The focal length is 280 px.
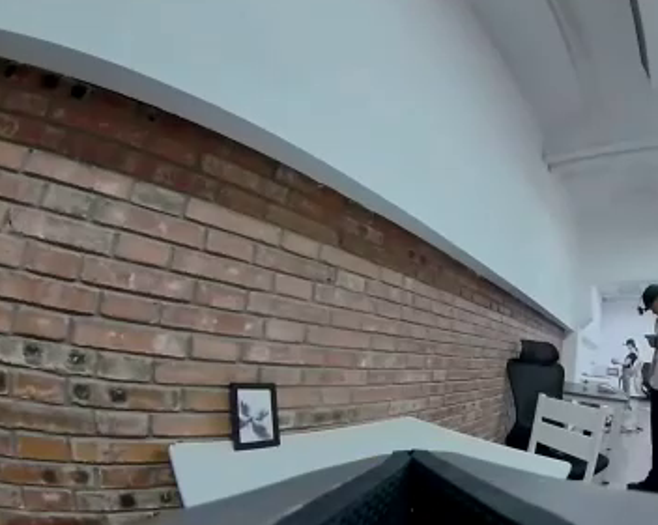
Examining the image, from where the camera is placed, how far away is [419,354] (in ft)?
3.304

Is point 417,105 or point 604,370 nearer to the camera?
point 417,105

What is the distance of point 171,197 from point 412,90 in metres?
0.828

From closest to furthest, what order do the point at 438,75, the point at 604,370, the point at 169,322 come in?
the point at 169,322 < the point at 438,75 < the point at 604,370

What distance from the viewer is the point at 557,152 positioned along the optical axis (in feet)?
6.718

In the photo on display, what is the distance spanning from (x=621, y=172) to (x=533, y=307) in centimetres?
216.1

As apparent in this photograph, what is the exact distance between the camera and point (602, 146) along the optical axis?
62.94 inches

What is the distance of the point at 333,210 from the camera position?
2.819 ft

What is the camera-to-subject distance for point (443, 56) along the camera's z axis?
109.1 centimetres

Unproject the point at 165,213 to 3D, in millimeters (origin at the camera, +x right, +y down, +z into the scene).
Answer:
(-355, -110, 607)

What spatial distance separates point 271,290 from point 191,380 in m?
0.280

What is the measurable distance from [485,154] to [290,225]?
105.8cm

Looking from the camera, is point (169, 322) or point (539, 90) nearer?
point (169, 322)

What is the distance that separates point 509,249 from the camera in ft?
4.267

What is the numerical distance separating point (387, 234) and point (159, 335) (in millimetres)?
739

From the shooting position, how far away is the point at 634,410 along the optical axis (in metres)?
2.483

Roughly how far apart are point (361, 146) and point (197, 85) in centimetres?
41.8

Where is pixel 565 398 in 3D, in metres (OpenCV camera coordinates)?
(2.110, 1.219, 1.778)

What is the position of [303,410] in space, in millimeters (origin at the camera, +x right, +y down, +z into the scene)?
(-83, 397, 716)

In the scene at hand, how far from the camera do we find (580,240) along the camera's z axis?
2739 millimetres

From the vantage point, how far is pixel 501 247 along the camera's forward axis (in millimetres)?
1239

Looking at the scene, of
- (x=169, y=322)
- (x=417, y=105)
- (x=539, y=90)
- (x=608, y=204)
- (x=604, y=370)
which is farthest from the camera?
(x=604, y=370)

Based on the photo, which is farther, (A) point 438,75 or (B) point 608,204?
(B) point 608,204
